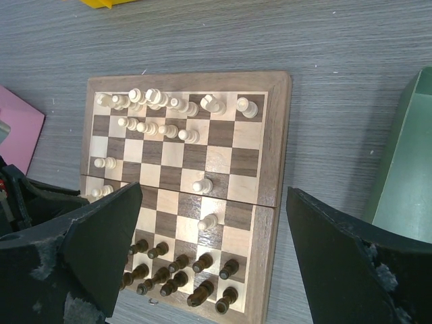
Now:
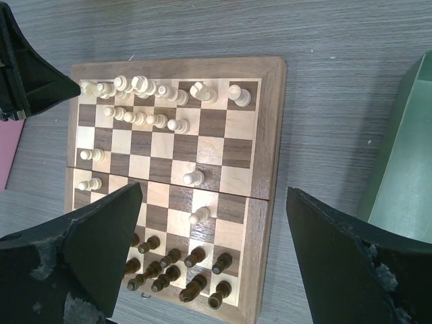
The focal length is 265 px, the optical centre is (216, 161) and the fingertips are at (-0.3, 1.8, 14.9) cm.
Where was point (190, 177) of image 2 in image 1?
[199, 184]
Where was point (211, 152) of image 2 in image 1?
[219, 161]
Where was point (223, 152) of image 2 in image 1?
[231, 161]
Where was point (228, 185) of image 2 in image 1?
[235, 193]
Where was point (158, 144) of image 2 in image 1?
[169, 153]
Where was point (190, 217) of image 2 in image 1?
[198, 223]
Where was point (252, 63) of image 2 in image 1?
[259, 77]
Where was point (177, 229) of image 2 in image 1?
[185, 236]
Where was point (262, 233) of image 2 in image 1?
[269, 239]
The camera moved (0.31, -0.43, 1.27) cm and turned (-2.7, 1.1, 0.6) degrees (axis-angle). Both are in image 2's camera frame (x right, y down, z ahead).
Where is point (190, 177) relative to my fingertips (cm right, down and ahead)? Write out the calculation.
Same point in image 1: (199, 184)
Lens distortion: small
With the camera's turn undone = (199, 184) rotated by (2.7, -1.1, -0.6) degrees = (194, 172)
Disparity in y = 172 − 177 = -5 px, too small to triangulate
Estimated depth ≈ 26.7 cm
Right of the camera = (x − centre x) × depth ÷ focal length = (190 − 216) × 26.7 ÷ 265 = -2.6 cm
Down from the camera = (y − centre y) × depth ÷ focal length = (177 − 161) × 26.7 ÷ 265 = 1.6 cm
From the fingertips = (right, down, depth) − fingertips = (-2.6, 1.6, 26.7) − (-0.3, 1.8, 14.9) = (-2.3, -0.2, 11.8) cm
Between the fingers? no
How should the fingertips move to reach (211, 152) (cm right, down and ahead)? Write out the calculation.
Same point in image 1: (219, 161)
Lens distortion: small
With the camera's turn undone = (219, 161) rotated by (2.7, -1.1, -0.6) degrees = (214, 148)
Disparity in y = 148 − 152 = -4 px, too small to triangulate
Estimated depth ≈ 28.5 cm
Right of the camera = (x − centre x) × depth ÷ focal length = (211 − 216) × 28.5 ÷ 265 = -0.5 cm
Down from the camera = (y − centre y) × depth ÷ focal length = (152 − 161) × 28.5 ÷ 265 = -1.0 cm
From the fingertips = (right, down, depth) − fingertips = (-0.5, -1.0, 28.5) − (-0.3, 1.8, 14.9) = (-0.2, -2.8, 13.6) cm
Between the fingers? no
